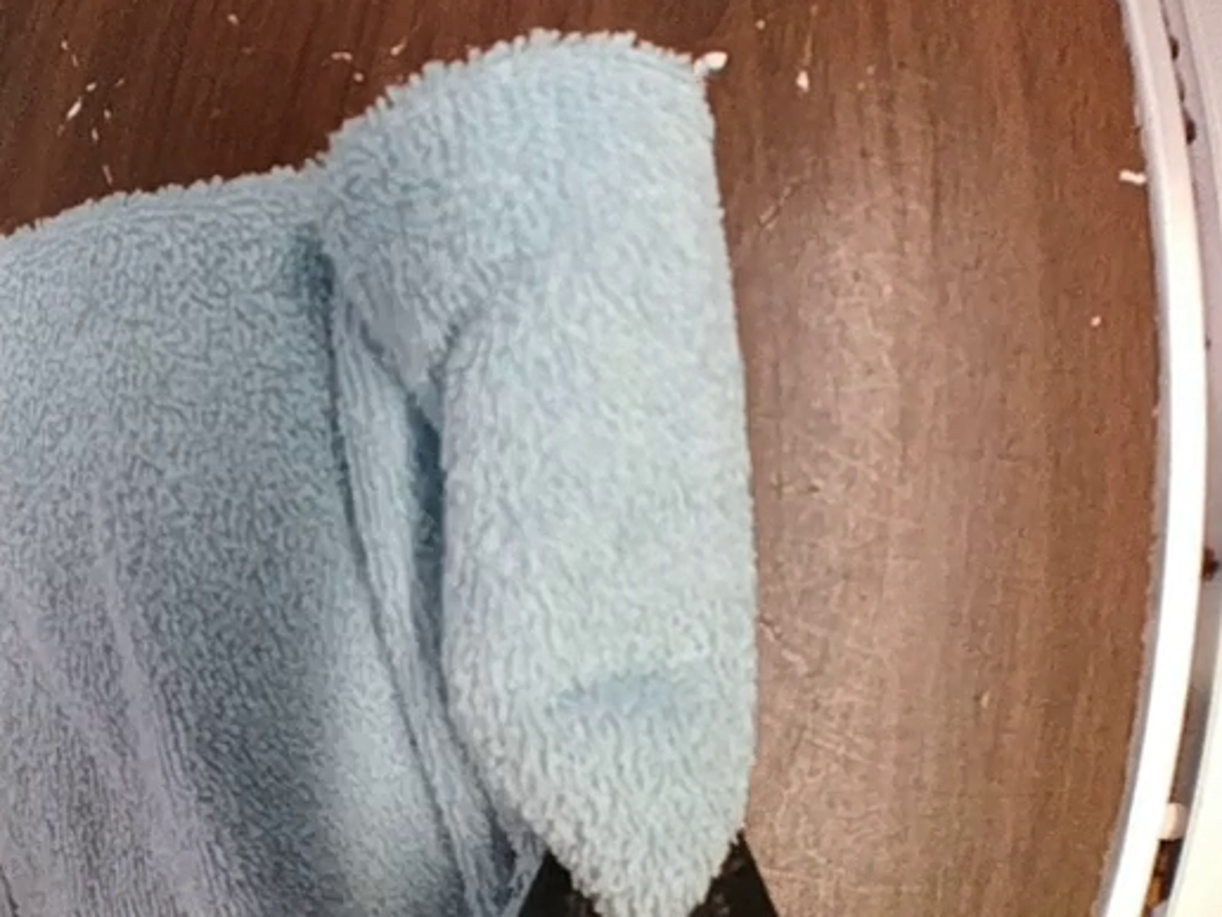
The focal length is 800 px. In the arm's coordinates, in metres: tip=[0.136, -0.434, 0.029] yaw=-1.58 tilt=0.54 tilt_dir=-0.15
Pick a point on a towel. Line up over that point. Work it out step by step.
Towel: pixel (311, 560)
Where the gripper would land: (635, 813)
Offset right in the image: about -0.043 m
Offset up in the image: about 0.039 m
Image right, in the arm's axes = (cos(yaw), sin(yaw)) = (cos(-1.58), sin(-1.58)) = (-0.009, -1.000)
Image up, in the arm's axes = (-sin(yaw), cos(yaw)) = (1.000, -0.009)
Move = offset right * image right + offset up * image up = -0.043 * (-0.009, -1.000) + 0.039 * (1.000, -0.009) = (0.039, 0.043) m
New position = tip + move = (0.136, -0.434) + (0.039, 0.043) = (0.175, -0.391) m
Distance to move = sqrt(0.039^2 + 0.043^2) = 0.058 m
Lined up to begin with (within 0.02 m)? 0.058 >= 0.02, so no
